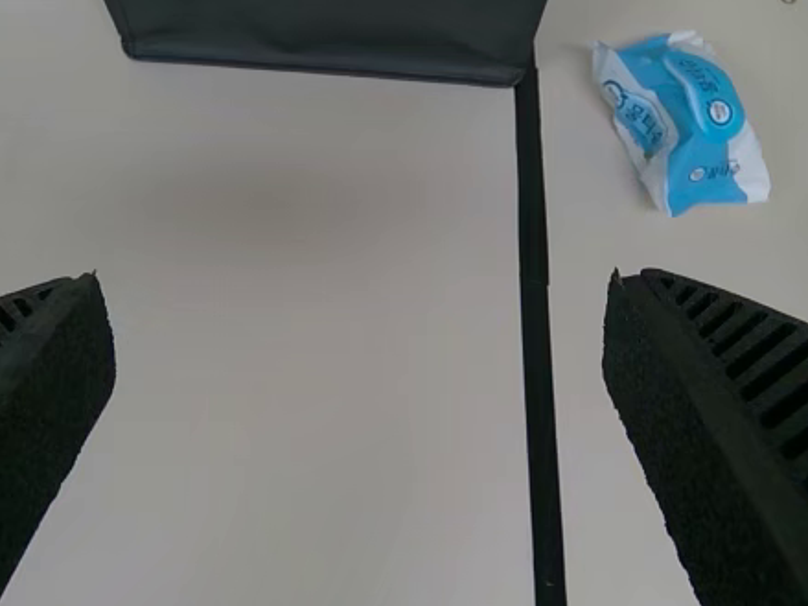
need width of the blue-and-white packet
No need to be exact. Approx. 0.08 metres
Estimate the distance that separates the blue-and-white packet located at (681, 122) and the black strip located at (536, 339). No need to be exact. Approx. 0.17 metres
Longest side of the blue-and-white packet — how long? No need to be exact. Approx. 0.13 metres
